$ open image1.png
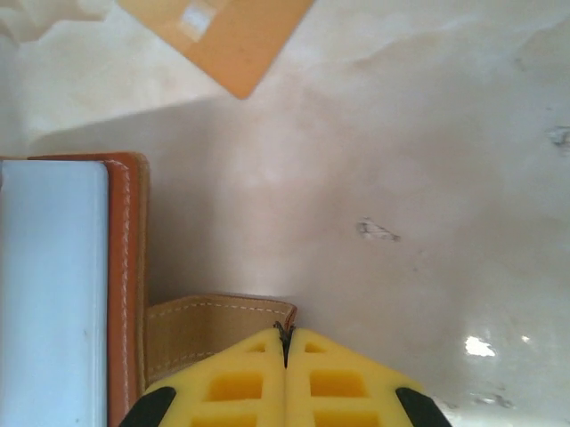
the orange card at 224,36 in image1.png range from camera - 3.9 inches.
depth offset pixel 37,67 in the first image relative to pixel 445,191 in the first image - 1.0 inches.
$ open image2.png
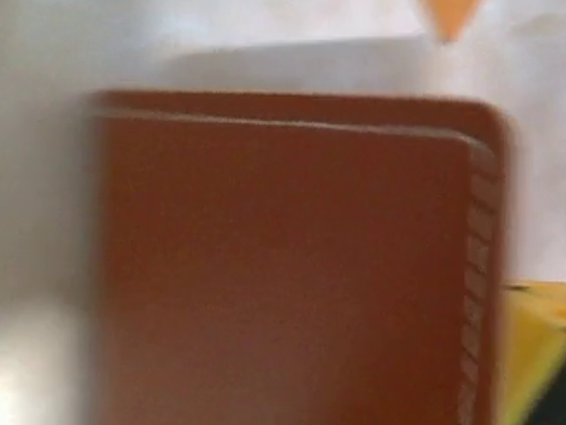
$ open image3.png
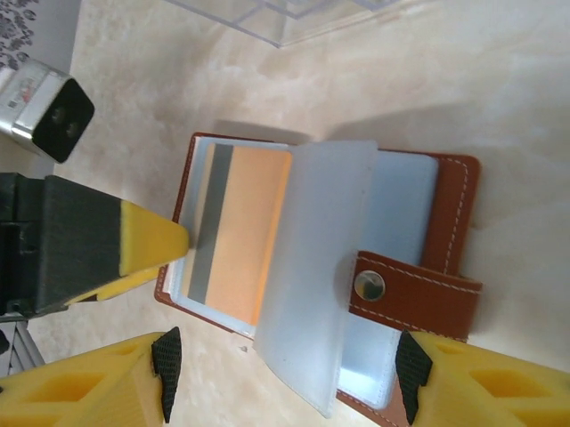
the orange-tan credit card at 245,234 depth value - 6.8 inches.
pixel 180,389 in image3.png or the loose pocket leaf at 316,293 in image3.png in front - The loose pocket leaf at 316,293 in image3.png.
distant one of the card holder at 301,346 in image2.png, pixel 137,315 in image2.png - Pixel 137,315 in image2.png.
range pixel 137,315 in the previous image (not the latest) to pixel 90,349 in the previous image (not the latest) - 0.8 inches.
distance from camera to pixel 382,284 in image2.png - 2.9 inches.
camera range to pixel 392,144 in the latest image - 5.7 inches.
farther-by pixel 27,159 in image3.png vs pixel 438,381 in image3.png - 5.0 inches.
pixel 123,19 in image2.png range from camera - 4.6 inches.
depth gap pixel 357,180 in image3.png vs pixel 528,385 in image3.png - 2.0 inches.
